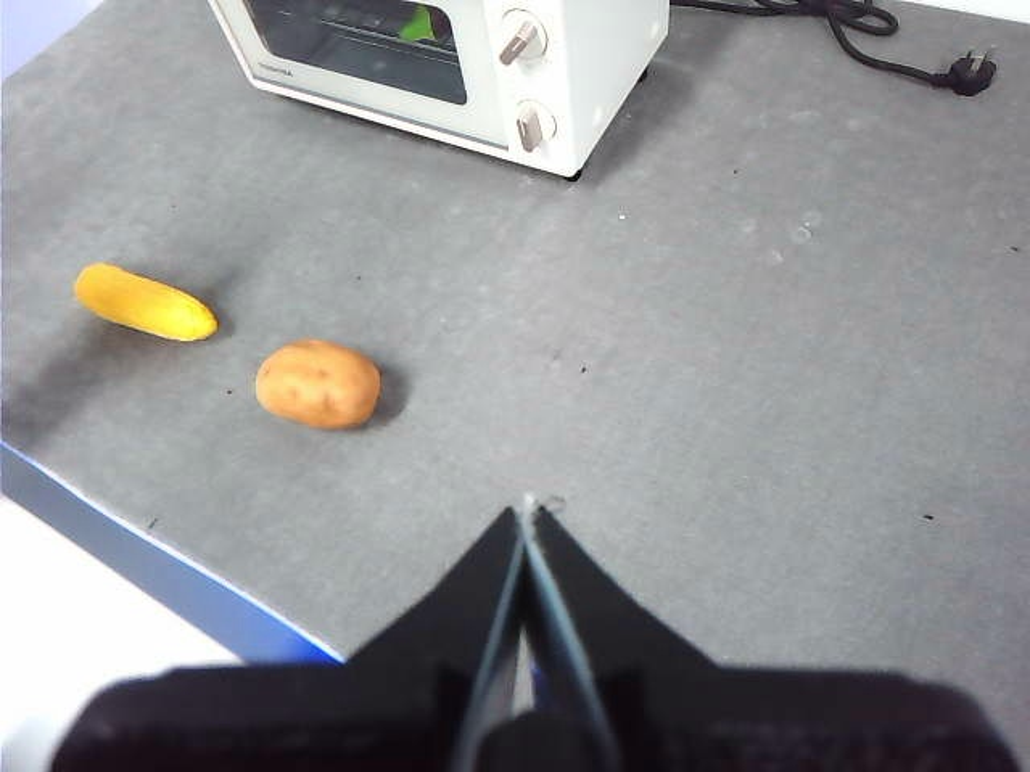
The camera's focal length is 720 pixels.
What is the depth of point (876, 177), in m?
0.61
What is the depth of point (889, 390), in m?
0.51
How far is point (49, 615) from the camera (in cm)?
49.4
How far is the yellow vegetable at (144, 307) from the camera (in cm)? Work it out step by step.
Real size ≈ 4.0 cm
Edges: (137, 329), (154, 282)
Size in the image = √((154 - 137)² + (329 - 282)²) = 50 px
Depth = focal length × real size / size in the image = 720 × 4.0 / 50 = 57.6 cm
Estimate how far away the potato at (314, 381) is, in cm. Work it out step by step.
Real size ≈ 8.6 cm
Edges: (262, 364), (375, 402)
Size in the image = √((375 - 262)² + (402 - 364)²) = 119 px
Depth = focal length × real size / size in the image = 720 × 8.6 / 119 = 52.0 cm
